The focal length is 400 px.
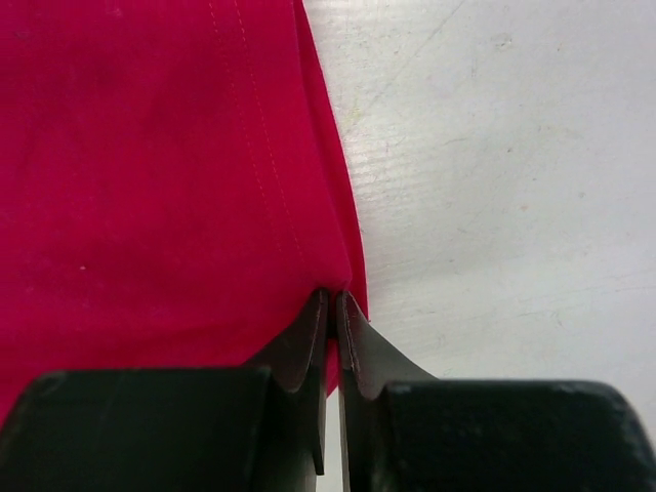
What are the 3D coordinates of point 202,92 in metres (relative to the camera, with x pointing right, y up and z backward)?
(-0.042, 0.050, -0.127)

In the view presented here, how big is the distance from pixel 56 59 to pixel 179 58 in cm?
3.5

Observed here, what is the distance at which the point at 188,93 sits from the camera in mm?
126

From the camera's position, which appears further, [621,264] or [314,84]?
[621,264]

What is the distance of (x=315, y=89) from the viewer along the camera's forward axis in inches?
5.25

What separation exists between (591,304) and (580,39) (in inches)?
5.08

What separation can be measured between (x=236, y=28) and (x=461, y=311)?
0.490 feet

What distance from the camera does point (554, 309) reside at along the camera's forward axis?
203 mm

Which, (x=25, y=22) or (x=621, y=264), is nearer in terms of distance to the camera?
(x=25, y=22)

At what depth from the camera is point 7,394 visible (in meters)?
0.16

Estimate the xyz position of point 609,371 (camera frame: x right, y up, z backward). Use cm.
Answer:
(16.1, -7.0, -23.5)

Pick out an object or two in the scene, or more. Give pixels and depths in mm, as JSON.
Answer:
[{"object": "hem", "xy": [264, 154], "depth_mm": 138}]

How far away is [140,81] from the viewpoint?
12.2cm

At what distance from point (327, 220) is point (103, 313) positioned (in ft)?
0.30

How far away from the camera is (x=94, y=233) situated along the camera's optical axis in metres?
0.14

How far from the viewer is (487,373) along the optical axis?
21.5 centimetres

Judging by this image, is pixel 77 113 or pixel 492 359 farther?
pixel 492 359

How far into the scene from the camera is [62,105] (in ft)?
0.40
